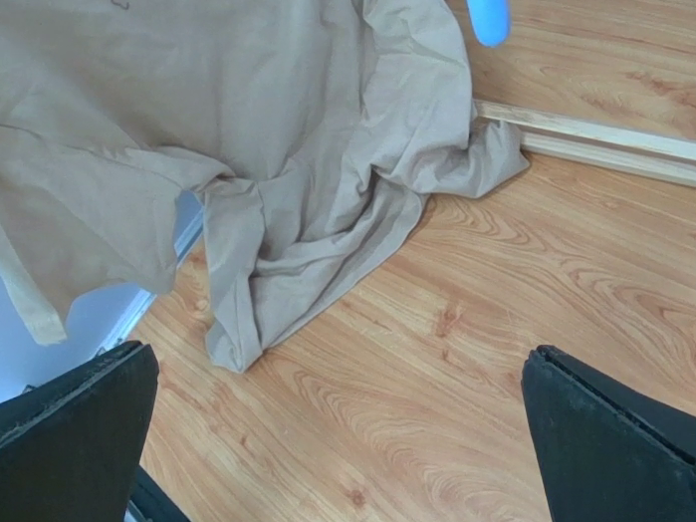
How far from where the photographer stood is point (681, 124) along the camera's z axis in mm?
563

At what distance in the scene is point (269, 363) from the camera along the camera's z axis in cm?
63.1

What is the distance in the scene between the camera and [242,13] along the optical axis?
57.9 cm

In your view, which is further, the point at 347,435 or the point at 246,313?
the point at 246,313

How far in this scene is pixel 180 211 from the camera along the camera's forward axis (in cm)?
79.4

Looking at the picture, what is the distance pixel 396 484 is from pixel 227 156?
336mm

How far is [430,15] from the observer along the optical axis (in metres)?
0.604

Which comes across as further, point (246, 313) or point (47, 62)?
point (246, 313)

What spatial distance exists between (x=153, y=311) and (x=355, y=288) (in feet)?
0.834

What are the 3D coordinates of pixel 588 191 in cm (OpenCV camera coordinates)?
(21.1, -6.0, 56.9)

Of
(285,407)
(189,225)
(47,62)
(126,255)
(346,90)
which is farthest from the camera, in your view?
(189,225)

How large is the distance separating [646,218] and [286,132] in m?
0.331

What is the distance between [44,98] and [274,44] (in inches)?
8.34

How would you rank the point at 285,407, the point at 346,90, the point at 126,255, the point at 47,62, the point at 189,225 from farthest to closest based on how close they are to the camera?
1. the point at 189,225
2. the point at 346,90
3. the point at 285,407
4. the point at 126,255
5. the point at 47,62

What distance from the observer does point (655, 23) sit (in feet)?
2.038

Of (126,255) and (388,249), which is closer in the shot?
(126,255)

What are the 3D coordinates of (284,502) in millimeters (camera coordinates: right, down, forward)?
(-56, 214, 558)

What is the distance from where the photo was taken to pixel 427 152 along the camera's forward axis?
584 mm

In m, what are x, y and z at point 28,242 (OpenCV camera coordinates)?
(-0.243, -0.014, 0.483)

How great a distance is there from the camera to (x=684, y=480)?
0.078 m

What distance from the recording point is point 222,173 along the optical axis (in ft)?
1.944

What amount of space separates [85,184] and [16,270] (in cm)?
8.7

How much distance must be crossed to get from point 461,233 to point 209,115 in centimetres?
25.7
